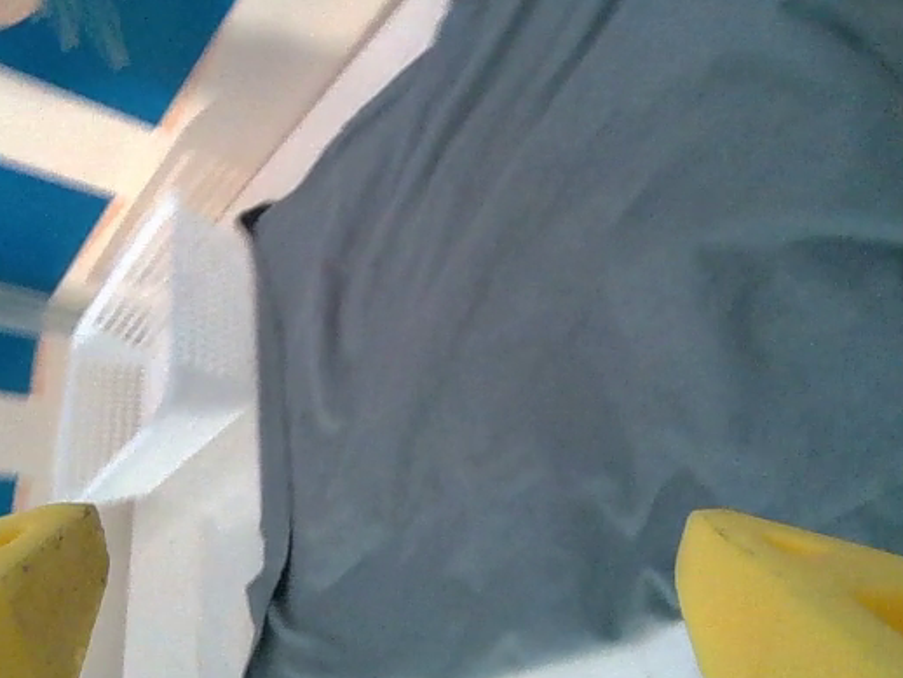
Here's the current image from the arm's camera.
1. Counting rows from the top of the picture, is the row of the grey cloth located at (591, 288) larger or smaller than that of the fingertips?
Smaller
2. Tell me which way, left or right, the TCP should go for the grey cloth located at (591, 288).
Right
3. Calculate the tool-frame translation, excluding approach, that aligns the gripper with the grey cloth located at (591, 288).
11.2 cm to the right, 9.5 cm down
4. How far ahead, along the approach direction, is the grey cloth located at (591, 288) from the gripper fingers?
Roughly 27.4 cm
